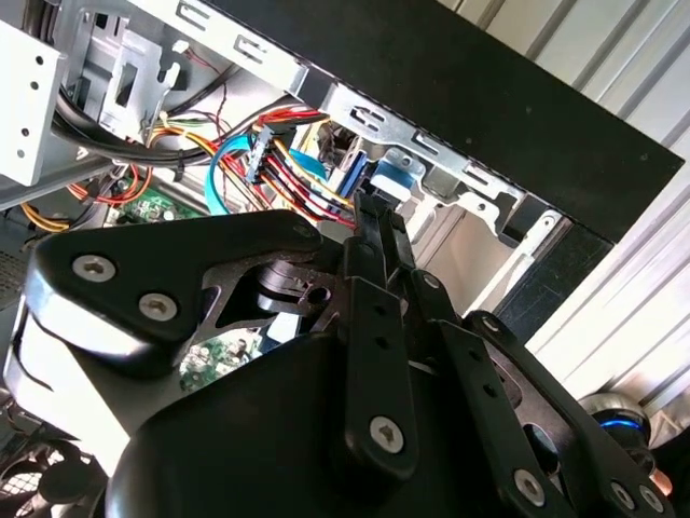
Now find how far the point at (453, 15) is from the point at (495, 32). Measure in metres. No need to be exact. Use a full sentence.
From the point at (495, 32) to the point at (453, 15) it is 0.19m.
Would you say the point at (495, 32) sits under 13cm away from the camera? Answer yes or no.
no
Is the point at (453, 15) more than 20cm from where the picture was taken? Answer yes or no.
no
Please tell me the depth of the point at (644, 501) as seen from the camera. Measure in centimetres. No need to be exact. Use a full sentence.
In this image, the depth of the point at (644, 501) is roughly 8cm.
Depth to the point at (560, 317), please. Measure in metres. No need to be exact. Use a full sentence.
The point at (560, 317) is at a depth of 0.38m.
